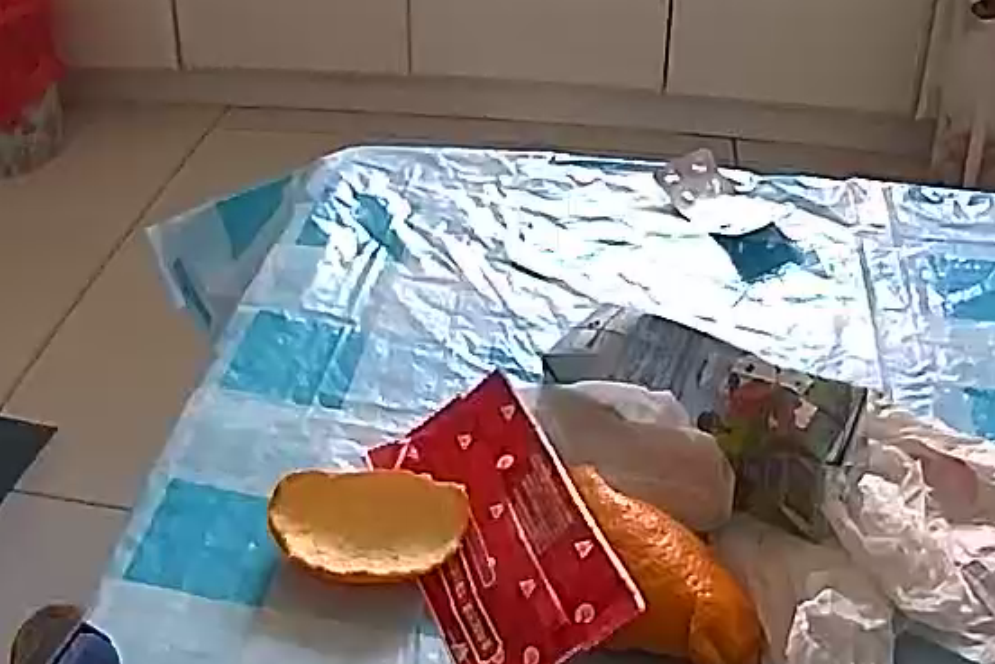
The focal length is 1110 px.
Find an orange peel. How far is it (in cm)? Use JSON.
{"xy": [368, 529], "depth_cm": 39.2}
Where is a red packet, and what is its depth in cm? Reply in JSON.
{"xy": [527, 547], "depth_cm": 37.4}
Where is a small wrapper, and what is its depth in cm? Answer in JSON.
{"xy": [693, 181], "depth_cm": 62.9}
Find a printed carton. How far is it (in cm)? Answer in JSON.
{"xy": [716, 403], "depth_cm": 40.5}
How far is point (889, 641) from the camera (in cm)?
36.0
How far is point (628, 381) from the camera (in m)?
0.424
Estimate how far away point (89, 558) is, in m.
0.938
